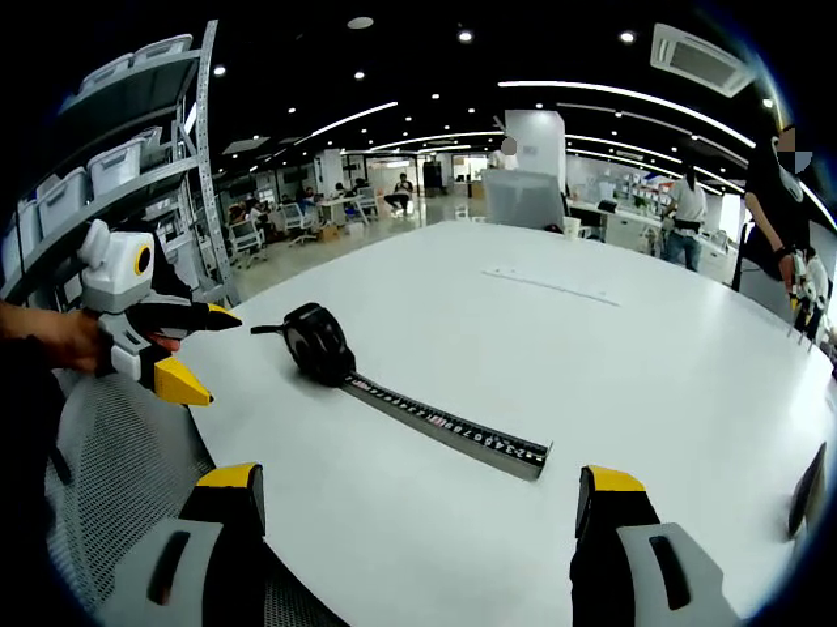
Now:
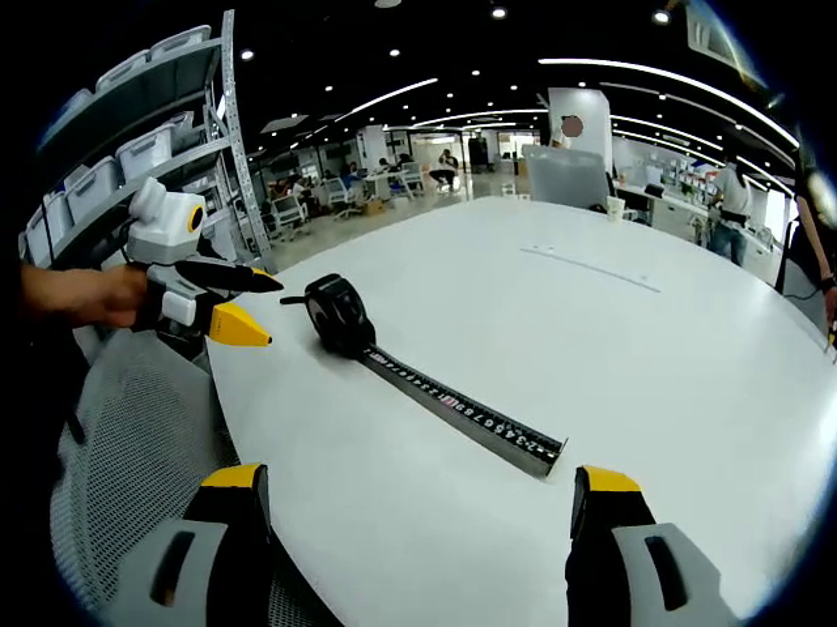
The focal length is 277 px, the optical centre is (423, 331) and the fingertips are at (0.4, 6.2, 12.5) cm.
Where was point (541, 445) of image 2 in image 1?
[530, 451]
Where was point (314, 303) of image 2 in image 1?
[294, 332]
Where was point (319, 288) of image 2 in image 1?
[300, 317]
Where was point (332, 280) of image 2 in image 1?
[312, 309]
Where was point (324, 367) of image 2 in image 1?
[305, 395]
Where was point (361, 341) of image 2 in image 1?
[342, 369]
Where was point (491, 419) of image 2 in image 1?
[479, 434]
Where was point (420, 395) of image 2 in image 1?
[407, 417]
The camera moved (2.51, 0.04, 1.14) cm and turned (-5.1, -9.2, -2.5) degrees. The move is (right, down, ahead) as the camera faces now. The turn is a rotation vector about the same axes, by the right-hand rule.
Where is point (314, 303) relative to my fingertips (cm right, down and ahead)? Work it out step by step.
Same point in image 1: (294, 332)
Lens distortion: too large to triangulate
Depth by eye ≈ 30.0 cm
Right of the camera ≈ -12.5 cm
Down from the camera ≈ -3.2 cm
Offset = (right, down, depth) - fingertips = (-12.5, -3.2, 30.0) - (0.4, 6.2, 12.5) = (-12.9, -9.4, 17.5) cm
Would the fingertips close on that exact spot? no
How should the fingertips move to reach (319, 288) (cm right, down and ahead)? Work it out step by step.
Same point in image 1: (300, 317)
Lens distortion: too large to triangulate
Depth by eye ≈ 28.8 cm
Right of the camera ≈ -11.4 cm
Down from the camera ≈ -4.8 cm
Offset = (right, down, depth) - fingertips = (-11.4, -4.8, 28.8) - (0.4, 6.2, 12.5) = (-11.8, -11.0, 16.3) cm
Would the fingertips close on that exact spot? no
